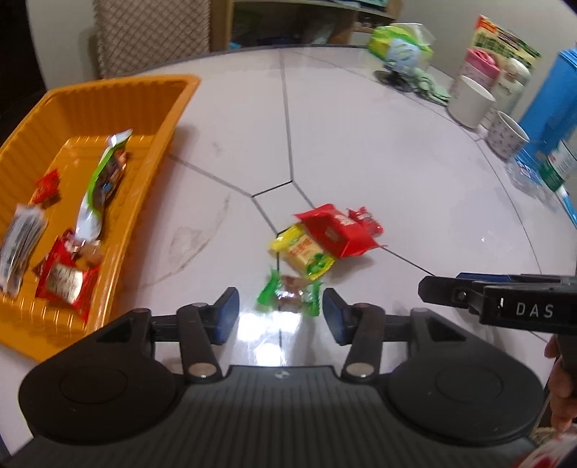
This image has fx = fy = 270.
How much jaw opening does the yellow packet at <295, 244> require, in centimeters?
Maybe 2.6 centimeters.
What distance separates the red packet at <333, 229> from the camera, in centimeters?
I'd estimate 19.8 centimeters.
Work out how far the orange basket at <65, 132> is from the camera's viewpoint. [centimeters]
The depth is 24.0 centimeters.
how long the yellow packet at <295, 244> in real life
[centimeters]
That's around 4.6 centimeters.
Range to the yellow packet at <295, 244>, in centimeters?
Close to 20.8 centimeters.
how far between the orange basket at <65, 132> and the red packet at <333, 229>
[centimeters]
Looks like 33.7 centimeters.
